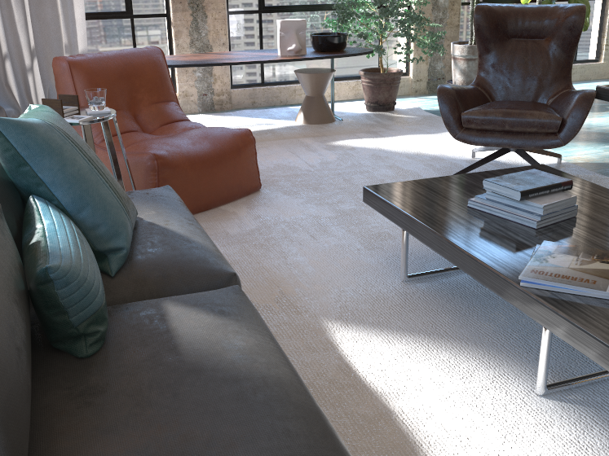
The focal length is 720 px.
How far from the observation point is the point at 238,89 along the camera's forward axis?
6.37 metres

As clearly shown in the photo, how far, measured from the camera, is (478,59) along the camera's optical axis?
4.47 m

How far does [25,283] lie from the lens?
1.62 metres

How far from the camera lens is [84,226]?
6.61 feet

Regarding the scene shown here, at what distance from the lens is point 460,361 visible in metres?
2.25

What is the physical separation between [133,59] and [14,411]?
3.12 metres

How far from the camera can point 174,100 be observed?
419 centimetres

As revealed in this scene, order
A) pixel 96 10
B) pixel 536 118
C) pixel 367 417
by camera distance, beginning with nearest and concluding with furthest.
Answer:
pixel 367 417 < pixel 536 118 < pixel 96 10

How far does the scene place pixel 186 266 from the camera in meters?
2.09

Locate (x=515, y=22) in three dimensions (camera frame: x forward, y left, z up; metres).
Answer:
(4.37, -1.28, 1.24)

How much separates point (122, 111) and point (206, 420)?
9.33 feet

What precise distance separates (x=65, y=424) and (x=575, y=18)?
381 cm

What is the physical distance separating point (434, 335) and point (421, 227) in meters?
0.40

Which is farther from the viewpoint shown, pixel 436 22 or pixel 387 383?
pixel 436 22

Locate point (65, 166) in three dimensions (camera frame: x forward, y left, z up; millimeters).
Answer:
(1990, 655, 169)

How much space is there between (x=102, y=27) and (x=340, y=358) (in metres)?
4.49

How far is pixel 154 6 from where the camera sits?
235 inches

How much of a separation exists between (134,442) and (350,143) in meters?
3.87

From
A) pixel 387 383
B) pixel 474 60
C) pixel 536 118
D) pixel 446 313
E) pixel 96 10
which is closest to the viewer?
pixel 387 383

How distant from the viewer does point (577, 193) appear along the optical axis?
2.86 metres

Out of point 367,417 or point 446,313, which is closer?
point 367,417

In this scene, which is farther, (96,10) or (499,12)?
(96,10)

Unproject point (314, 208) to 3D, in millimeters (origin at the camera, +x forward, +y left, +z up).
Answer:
(3715, -50, 102)
